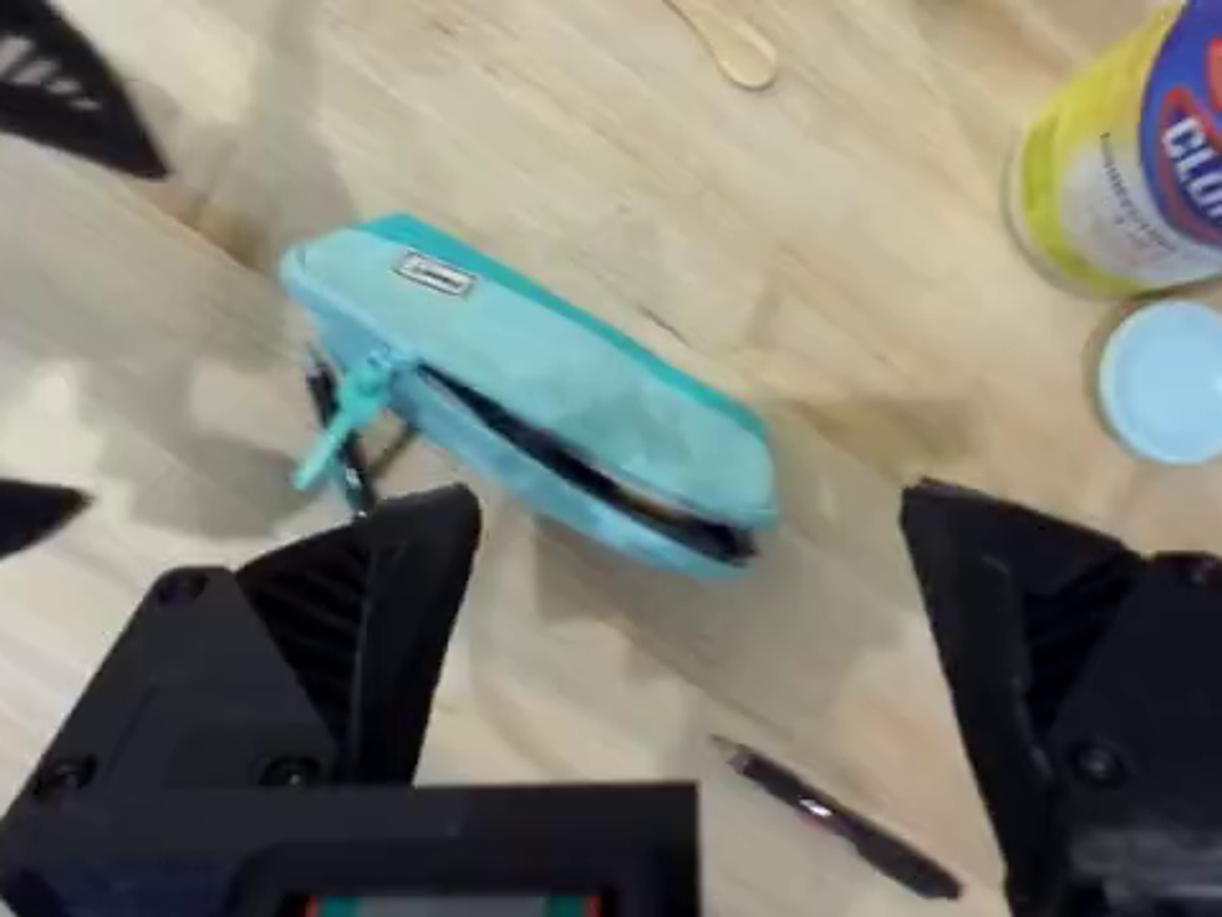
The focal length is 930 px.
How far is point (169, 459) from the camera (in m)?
0.437
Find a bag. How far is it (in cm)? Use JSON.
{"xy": [535, 383], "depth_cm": 36.3}
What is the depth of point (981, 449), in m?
0.464
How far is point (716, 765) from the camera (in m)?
0.457
